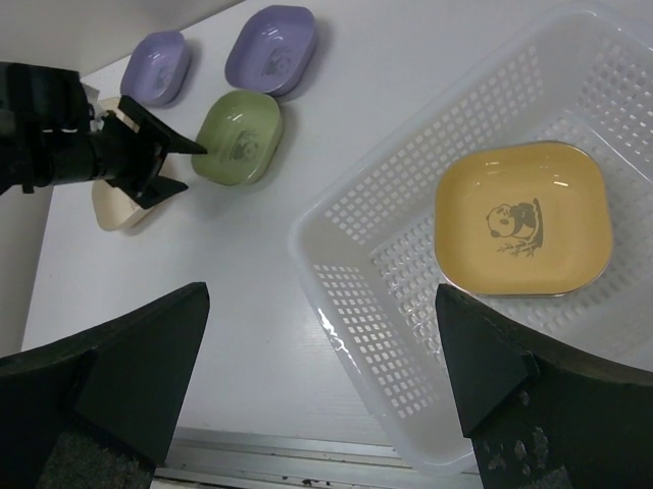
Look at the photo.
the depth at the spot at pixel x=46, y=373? 2.7 inches
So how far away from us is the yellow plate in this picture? 14.8 inches
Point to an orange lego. The camera can't see the orange lego from here.
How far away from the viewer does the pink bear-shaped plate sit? I don't see any pink bear-shaped plate in this image.
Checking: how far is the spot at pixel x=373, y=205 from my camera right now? 16.6 inches
